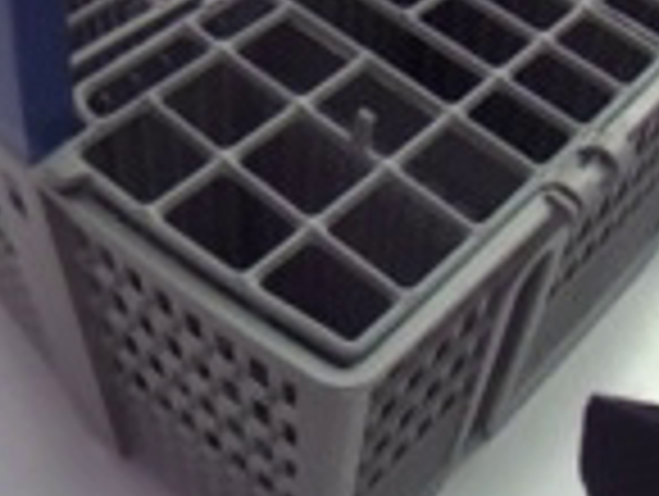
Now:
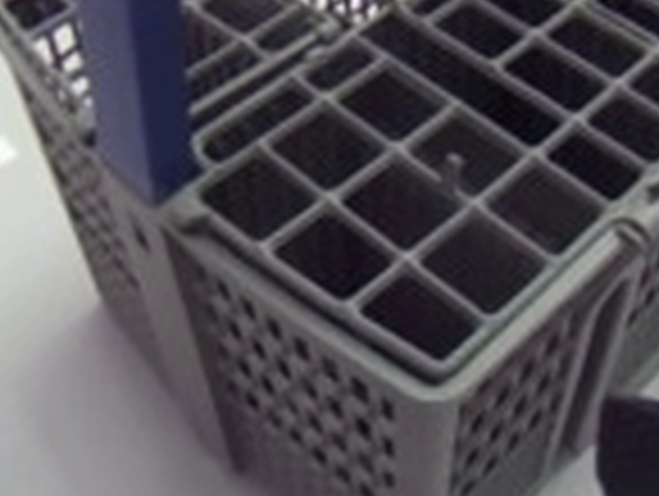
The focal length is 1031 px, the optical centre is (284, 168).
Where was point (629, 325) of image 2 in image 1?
[548, 301]
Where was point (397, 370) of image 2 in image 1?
[302, 351]
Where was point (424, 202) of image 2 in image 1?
[331, 162]
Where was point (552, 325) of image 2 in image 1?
[471, 302]
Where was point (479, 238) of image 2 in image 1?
[392, 203]
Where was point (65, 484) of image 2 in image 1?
out of view
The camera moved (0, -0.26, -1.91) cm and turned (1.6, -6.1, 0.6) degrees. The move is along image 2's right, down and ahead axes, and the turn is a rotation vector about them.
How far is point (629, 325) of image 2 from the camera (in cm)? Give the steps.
Match in image 1: (548, 301)
Lens distortion: too large to triangulate
Estimated depth ≈ 22.8 cm
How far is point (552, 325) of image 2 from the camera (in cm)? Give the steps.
Match in image 1: (471, 302)
Lens distortion: too large to triangulate
Estimated depth ≈ 18.3 cm
